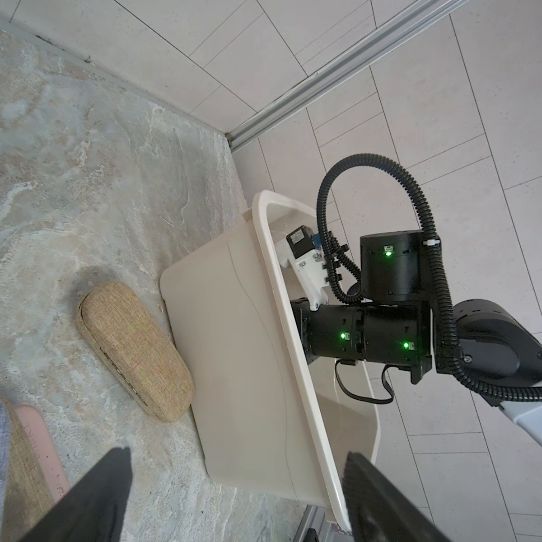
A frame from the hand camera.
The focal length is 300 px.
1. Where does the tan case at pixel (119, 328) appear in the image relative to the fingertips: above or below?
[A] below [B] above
[B]
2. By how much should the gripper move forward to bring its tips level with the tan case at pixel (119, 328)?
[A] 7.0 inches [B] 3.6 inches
[A]
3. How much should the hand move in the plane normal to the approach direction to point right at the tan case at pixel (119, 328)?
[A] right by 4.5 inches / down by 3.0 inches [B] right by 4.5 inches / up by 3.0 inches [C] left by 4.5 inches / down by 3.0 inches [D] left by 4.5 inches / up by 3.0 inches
[C]
